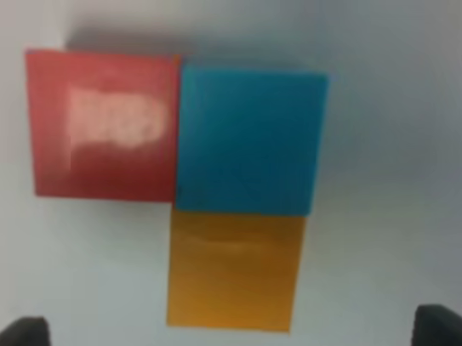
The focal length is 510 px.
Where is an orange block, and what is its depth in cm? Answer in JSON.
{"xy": [231, 268], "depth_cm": 15.6}
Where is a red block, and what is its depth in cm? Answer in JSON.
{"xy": [105, 123], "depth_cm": 14.0}
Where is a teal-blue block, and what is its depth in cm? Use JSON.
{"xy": [248, 140], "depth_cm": 13.9}
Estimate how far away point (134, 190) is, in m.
0.15
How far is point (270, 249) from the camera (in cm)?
15.4
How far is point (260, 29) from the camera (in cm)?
16.8
